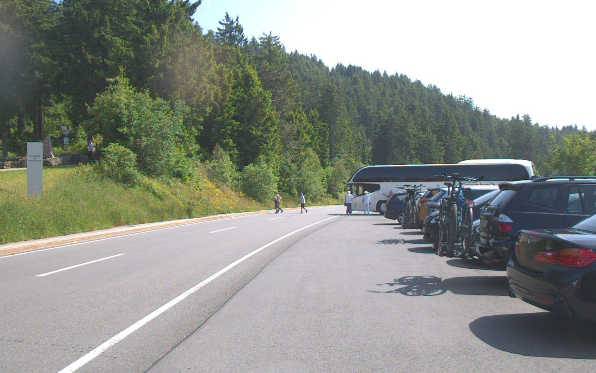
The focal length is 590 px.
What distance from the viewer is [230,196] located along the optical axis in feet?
178

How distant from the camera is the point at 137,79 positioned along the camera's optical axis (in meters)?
49.8

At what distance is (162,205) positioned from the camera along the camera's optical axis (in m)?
36.8

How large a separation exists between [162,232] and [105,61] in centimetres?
2676

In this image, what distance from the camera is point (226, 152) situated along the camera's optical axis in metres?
66.9

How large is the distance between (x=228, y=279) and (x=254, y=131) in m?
62.5

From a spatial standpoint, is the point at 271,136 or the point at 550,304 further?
the point at 271,136

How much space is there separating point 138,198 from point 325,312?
29.2 m

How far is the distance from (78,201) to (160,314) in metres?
22.9

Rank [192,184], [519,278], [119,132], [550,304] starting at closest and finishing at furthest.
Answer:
1. [550,304]
2. [519,278]
3. [119,132]
4. [192,184]

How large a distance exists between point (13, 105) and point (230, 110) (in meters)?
23.3

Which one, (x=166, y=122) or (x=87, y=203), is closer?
(x=87, y=203)

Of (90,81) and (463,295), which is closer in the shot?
(463,295)

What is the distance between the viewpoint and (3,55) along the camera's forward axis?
52232 mm

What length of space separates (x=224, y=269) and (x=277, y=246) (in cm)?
495

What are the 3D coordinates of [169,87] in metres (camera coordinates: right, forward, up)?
(-10.77, 49.50, 7.89)

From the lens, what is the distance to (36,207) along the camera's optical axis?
78.6ft

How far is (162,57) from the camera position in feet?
161

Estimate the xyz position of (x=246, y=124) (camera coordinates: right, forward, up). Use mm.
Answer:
(-6262, 71163, 7111)

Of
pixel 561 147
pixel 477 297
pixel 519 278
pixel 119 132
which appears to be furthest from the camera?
pixel 119 132

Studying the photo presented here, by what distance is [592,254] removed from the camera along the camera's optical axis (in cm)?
571

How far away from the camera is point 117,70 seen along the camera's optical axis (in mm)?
47545

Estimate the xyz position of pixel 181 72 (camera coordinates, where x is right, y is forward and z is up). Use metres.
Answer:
(-10.06, 50.88, 9.31)
